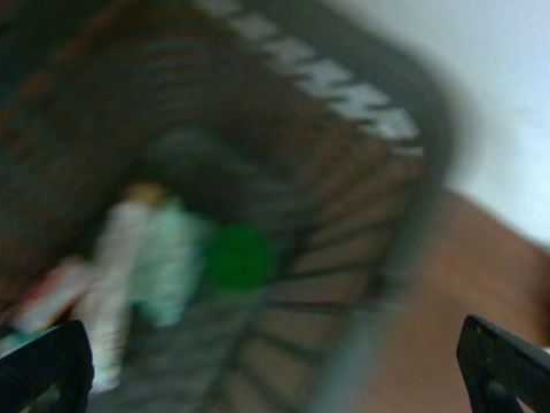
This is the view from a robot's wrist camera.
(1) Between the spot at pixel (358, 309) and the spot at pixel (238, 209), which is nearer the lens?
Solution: the spot at pixel (358, 309)
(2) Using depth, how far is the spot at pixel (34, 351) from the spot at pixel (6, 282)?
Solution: approximately 13.6 inches
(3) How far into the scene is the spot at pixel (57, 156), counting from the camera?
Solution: approximately 12.9 inches
